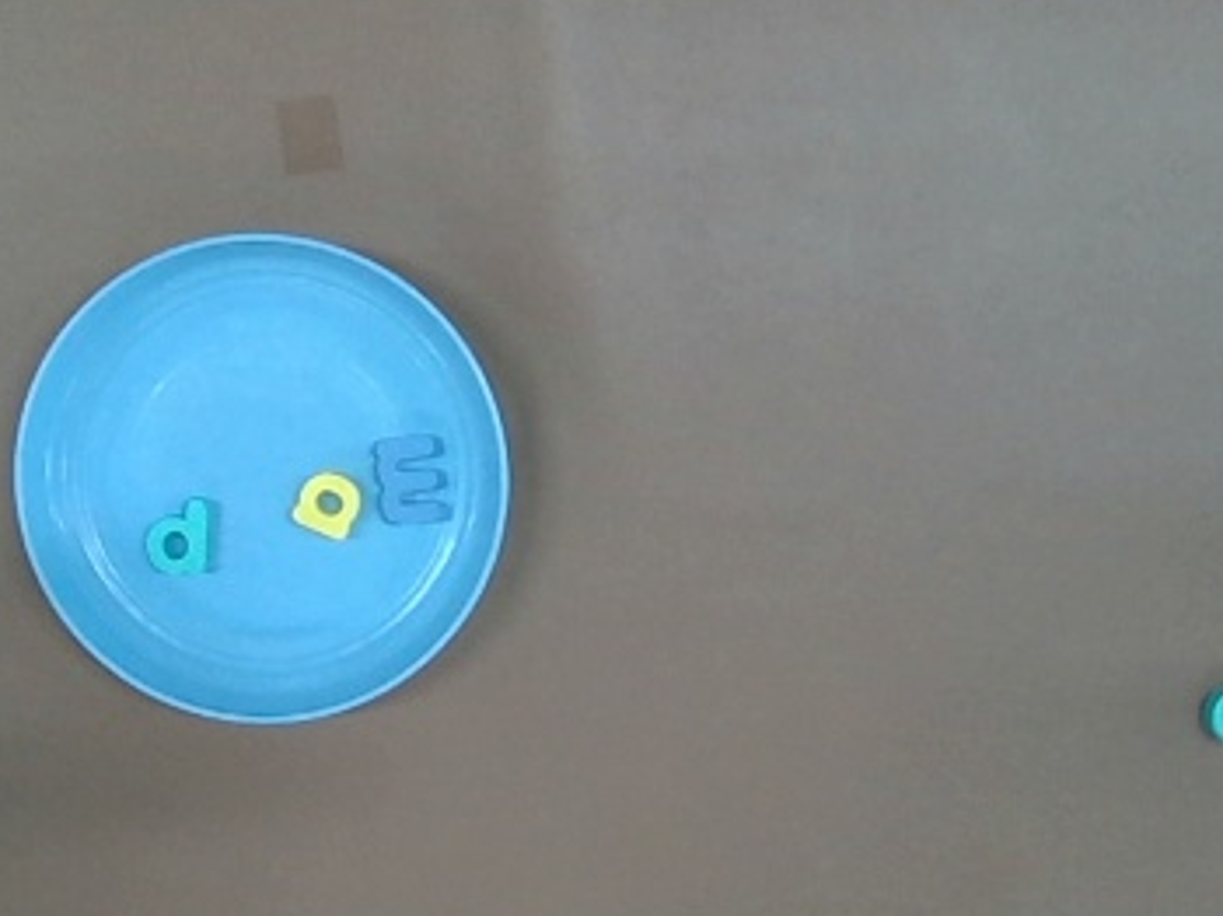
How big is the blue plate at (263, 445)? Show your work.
Actual size: about 19.8 cm
Opposite edges: (87, 304), (435, 652)
Size in pixels = sqrt((435 - 87)^2 + (652 - 304)^2) = 492 px
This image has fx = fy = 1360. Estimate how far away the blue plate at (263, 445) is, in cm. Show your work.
Depth = focal length * actual size / size in pixels = 1360 * 19.8 / 492 = 54.7 cm
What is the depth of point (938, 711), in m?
0.580
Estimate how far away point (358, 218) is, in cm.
55.6
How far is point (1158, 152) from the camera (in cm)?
55.6
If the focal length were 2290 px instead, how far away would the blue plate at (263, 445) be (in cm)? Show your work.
Depth = focal length * actual size / size in pixels = 2290 * 19.8 / 492 = 92.2 cm
